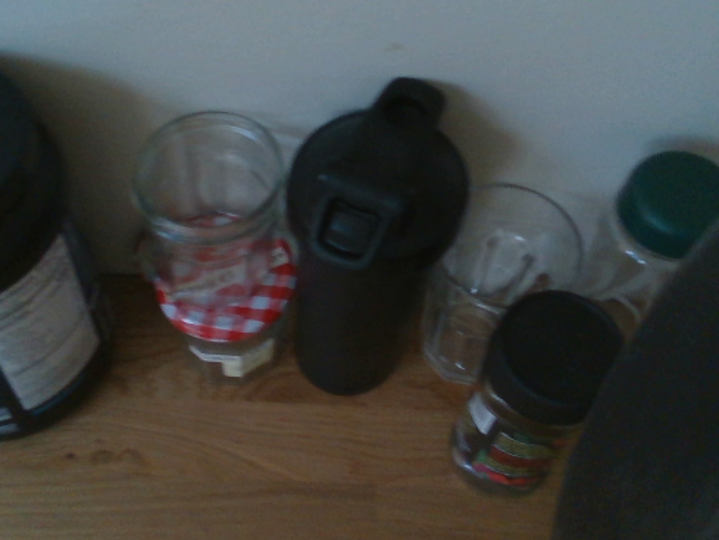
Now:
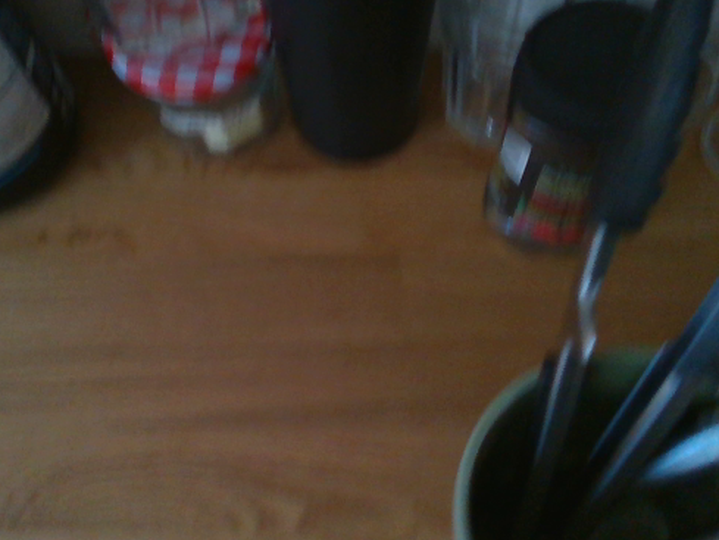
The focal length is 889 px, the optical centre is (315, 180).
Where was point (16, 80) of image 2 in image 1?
[78, 321]
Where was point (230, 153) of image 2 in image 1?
[240, 379]
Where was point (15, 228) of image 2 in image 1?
[48, 444]
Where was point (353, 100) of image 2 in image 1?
[357, 346]
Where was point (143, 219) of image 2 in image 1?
[162, 438]
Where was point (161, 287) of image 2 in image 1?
[178, 503]
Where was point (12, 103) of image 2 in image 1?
[72, 341]
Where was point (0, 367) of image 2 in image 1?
out of view
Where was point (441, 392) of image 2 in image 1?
out of view
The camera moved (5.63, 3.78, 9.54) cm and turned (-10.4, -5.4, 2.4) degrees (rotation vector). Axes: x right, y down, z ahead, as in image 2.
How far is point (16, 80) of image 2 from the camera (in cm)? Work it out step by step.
Same point in image 1: (78, 321)
Lens distortion: small
Corrected for the turn = (78, 321) rotated by (10.4, 5.4, -2.4) degrees = (171, 165)
Shift in x = 171 - 16 = 155 px
Pixels from centre = 171 - 315 = -144 px
Depth = (focal length * move right - pixels from centre * move ahead) / shift = (889 * 5.63 - (-144) * 9.54) / 155 = (5005.07 - (-1373.76)) / 155 = 6378.83 / 155 = 41.2 cm
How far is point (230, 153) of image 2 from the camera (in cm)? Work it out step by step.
Same point in image 1: (240, 379)
Lens distortion: small
Corrected for the turn = (240, 379) rotated by (10.4, 5.4, -2.4) degrees = (330, 215)
Shift in x = 330 - 230 = 100 px
Pixels from centre = 330 - 315 = 15 px
Depth = (focal length * move right - pixels from centre * move ahead) / shift = (889 * 5.63 - 15 * 9.54) / 100 = (5005.07 - 143.1) / 100 = 4861.97 / 100 = 48.6 cm
